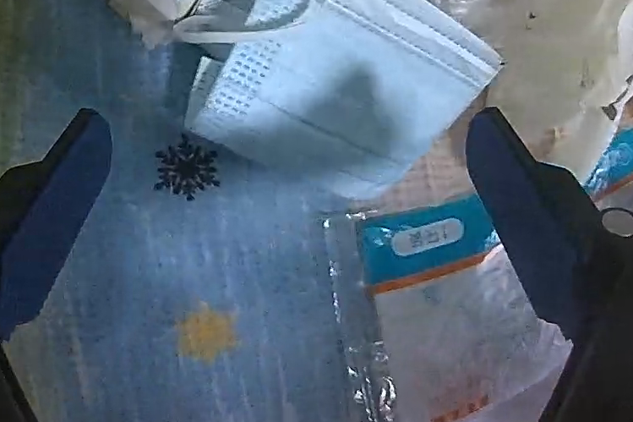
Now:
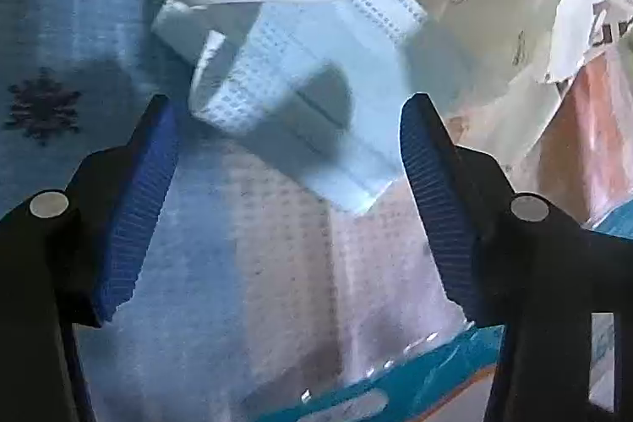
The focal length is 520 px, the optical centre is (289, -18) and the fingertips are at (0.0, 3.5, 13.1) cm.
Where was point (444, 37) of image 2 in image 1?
[520, 67]
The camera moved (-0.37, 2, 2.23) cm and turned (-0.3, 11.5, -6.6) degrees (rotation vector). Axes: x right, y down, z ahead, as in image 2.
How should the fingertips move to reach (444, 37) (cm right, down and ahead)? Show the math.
Same point in image 1: (520, 67)
Lens distortion: too large to triangulate
Depth by eye ≈ 14.9 cm
Right of the camera ≈ 4.6 cm
Down from the camera ≈ 1.6 cm
Offset = (right, down, depth) - fingertips = (4.6, 1.6, 14.9) - (0.0, 3.5, 13.1) = (4.6, -1.9, 1.8) cm
Is that point where the fingertips would close? no
